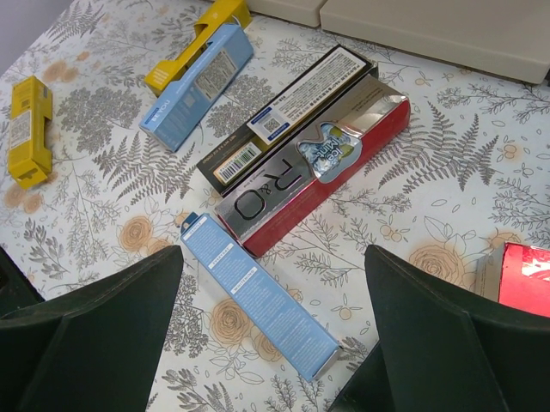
Toward the red carton at column 339, row 141: must the fern-printed table cover at column 457, row 186 shift left or right in the frame?
[1] left
[2] right
Answer: 1
Does the yellow carton at column 29, row 158 stay within the width that fits between gripper fingers opened to 0.09 metres?
[1] Yes
[2] No
Answer: 1
Is the red carton at column 339, row 141 narrow enough to fit between fingers with a 0.1 metres opening?
[1] Yes
[2] No
Answer: 1
Select right or left: where is the fern-printed table cover at column 457, row 186 relative to the yellow carton at column 29, row 158 in the photo?
[1] right
[2] left
Answer: 1
